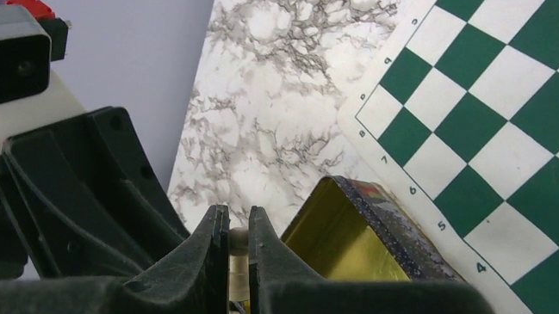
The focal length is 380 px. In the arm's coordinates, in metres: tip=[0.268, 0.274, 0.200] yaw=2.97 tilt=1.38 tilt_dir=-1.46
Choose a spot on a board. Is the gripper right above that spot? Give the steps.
Board: at (479, 120)
Spot straight below the gripper: (475, 246)
Gap right in the picture ≈ 0.021 m
Gap up in the picture ≈ 0.083 m
Picture right, in the arm's axes = (cos(yaw), sin(yaw)) = (cos(2.97), sin(2.97)) = (-0.985, 0.171)
Picture up, in the arm's axes = (-sin(yaw), cos(yaw)) = (-0.171, -0.985)
Move = gap right × picture right + gap up × picture up = 0.021 × (-0.985, 0.171) + 0.083 × (-0.171, -0.985) = (-0.035, -0.078) m
Goal = tip + move = (0.268, 0.274) + (-0.035, -0.078) = (0.233, 0.196) m
Length of the move = √((-0.035)² + (-0.078)²) = 0.085 m
Lined up (within 0.02 m)? 0.085 ≥ 0.02, so no
